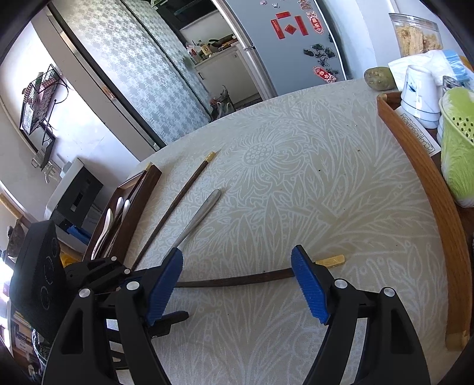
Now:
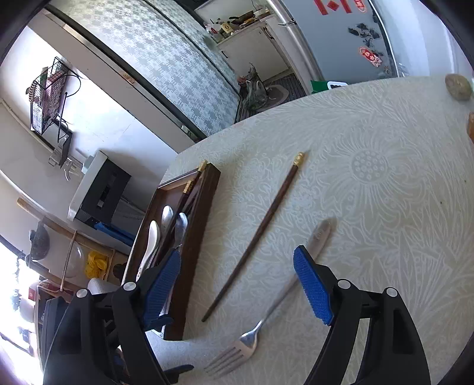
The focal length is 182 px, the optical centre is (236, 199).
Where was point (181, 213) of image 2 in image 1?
[126, 200]
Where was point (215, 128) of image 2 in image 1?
hidden
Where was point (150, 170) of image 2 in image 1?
[118, 179]
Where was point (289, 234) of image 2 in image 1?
[189, 207]
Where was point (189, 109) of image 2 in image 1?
[159, 126]
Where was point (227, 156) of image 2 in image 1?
[170, 160]
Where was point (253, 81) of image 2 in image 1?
[224, 103]
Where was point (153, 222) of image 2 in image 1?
[109, 210]
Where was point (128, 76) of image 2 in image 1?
[108, 91]
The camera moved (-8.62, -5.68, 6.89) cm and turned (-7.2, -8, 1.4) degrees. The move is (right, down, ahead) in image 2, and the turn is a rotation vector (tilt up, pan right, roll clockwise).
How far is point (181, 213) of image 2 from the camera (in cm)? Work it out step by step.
Match in image 1: (126, 200)
Lens distortion: too large to triangulate
Depth by eye ≈ 27.0 cm
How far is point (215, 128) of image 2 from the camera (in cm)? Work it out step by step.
Match in image 1: hidden, so can't triangulate
Depth by eye ≈ 113.2 cm
